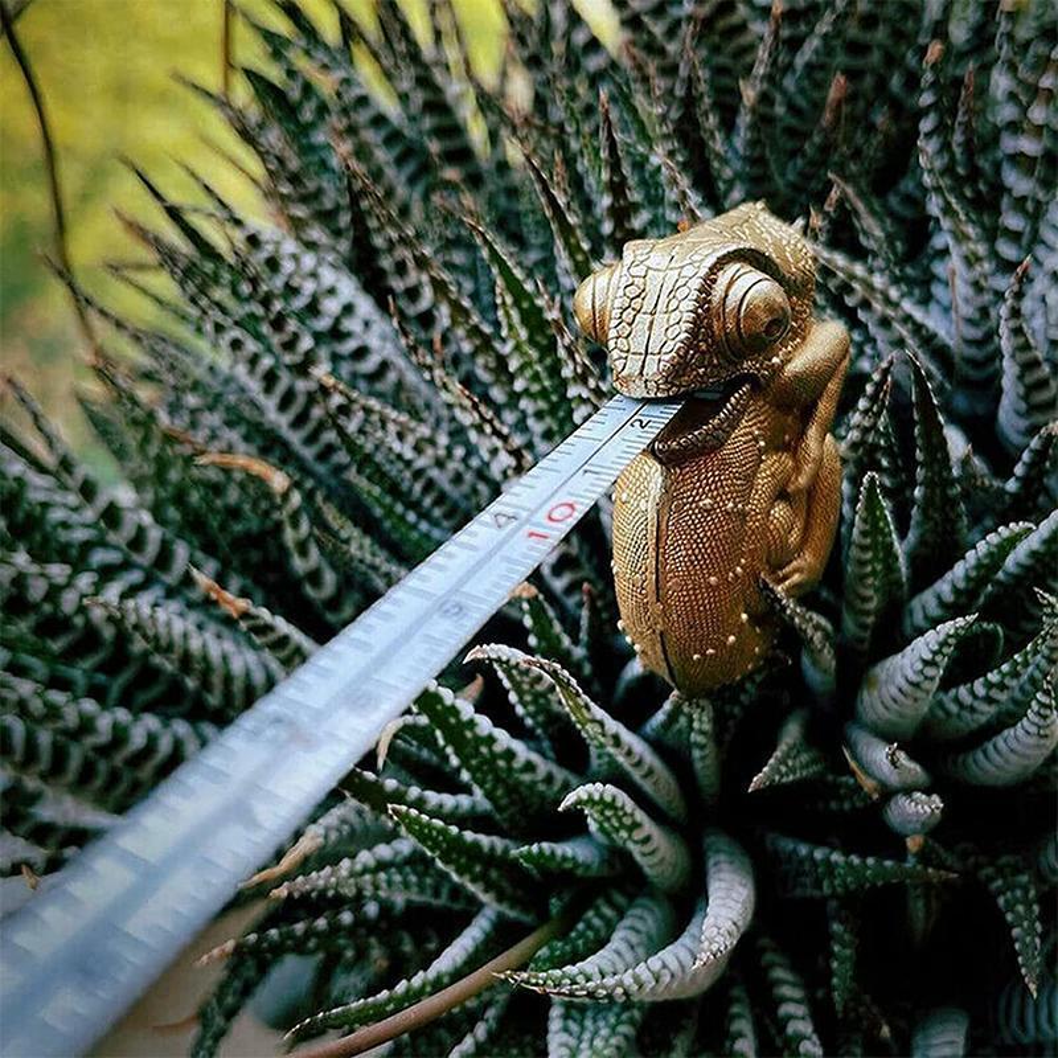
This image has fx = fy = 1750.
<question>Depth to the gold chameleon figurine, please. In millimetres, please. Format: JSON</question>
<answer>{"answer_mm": 241}</answer>
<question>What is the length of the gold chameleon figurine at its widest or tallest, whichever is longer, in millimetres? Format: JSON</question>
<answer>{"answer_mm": 66}</answer>
